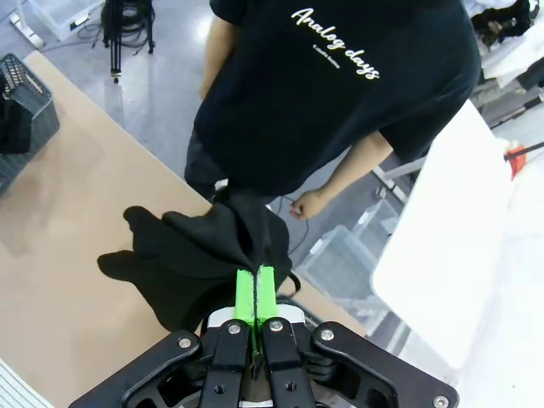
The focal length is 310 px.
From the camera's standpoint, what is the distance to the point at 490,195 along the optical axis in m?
1.178

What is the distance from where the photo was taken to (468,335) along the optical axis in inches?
37.15

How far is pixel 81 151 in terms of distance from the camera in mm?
593

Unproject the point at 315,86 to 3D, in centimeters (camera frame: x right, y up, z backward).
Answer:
(6.8, 19.6, -45.4)

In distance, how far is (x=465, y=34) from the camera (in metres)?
0.321

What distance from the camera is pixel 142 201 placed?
2.061 feet

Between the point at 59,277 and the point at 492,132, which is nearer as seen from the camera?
the point at 59,277

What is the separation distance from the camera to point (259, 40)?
444mm

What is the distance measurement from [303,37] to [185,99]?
1.415 metres

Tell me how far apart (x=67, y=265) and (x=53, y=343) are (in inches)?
6.83

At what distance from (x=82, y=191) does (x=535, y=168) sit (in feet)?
8.476

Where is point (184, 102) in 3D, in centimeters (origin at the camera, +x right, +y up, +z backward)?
(-49.6, 62.2, -163.9)

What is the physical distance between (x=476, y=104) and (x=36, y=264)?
3.619 metres

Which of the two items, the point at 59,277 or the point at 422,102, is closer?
the point at 422,102

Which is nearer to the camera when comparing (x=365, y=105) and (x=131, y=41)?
(x=365, y=105)

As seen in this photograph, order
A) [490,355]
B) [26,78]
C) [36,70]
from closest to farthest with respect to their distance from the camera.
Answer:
[26,78] < [36,70] < [490,355]

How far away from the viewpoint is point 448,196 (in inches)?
40.67

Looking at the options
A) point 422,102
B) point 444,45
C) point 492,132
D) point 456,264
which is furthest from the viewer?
point 492,132

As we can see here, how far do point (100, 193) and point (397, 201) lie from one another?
1.964 m

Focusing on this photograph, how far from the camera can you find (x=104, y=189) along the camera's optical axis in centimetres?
60.0

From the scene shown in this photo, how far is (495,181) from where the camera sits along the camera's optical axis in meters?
1.231

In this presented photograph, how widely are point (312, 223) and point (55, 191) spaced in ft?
4.711

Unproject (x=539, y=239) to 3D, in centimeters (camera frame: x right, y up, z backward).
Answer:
(157.8, -16.0, -133.1)
